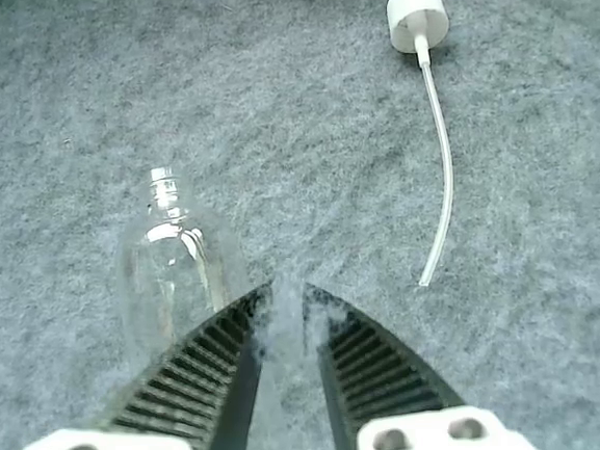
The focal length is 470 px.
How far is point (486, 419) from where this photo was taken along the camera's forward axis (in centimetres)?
7.8

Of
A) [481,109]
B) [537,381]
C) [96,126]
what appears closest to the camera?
[537,381]

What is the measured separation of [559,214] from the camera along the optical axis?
0.17 metres

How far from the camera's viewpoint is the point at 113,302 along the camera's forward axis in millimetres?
179

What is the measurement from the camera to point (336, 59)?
0.21 metres

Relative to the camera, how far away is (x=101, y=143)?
0.21m

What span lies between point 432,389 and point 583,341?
0.09 metres

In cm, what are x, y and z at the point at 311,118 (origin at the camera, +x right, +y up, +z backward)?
(0.5, 4.4, -19.7)

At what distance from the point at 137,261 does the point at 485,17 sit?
0.18m

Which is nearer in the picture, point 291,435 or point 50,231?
point 291,435

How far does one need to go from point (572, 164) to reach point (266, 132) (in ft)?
0.39

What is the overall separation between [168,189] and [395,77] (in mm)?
106

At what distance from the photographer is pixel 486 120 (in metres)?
0.18

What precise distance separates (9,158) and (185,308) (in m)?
0.11

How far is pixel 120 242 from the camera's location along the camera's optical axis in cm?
18.8

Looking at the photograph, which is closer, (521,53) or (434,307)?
(434,307)

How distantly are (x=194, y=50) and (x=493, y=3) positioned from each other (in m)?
0.13

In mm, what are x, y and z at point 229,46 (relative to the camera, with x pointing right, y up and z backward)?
(-33, 82, -218)

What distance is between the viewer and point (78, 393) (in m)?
0.17

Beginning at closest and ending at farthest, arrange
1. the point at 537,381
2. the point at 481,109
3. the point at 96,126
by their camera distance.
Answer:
the point at 537,381 < the point at 481,109 < the point at 96,126

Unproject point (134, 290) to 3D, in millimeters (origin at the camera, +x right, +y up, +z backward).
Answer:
(-63, -25, -180)

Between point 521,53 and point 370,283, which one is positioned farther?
point 521,53

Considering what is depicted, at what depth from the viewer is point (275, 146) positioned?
0.638ft
